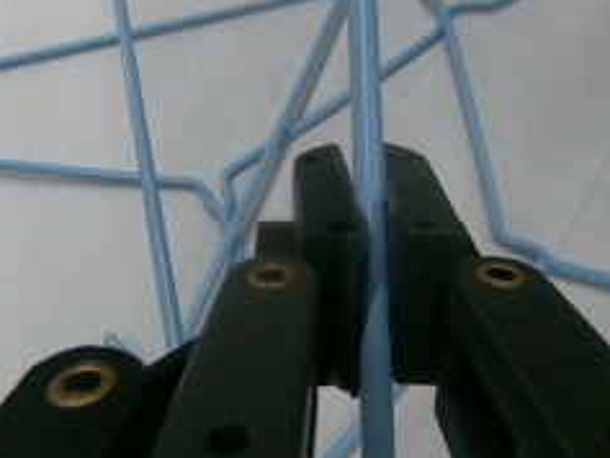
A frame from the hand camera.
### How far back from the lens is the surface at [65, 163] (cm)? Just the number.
24.7

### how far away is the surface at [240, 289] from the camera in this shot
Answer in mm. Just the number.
77

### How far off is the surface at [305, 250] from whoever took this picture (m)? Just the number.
0.089

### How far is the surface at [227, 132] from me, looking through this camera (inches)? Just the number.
9.9

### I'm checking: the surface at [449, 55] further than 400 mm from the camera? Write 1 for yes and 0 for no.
0

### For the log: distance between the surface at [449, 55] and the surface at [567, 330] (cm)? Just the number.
22.8

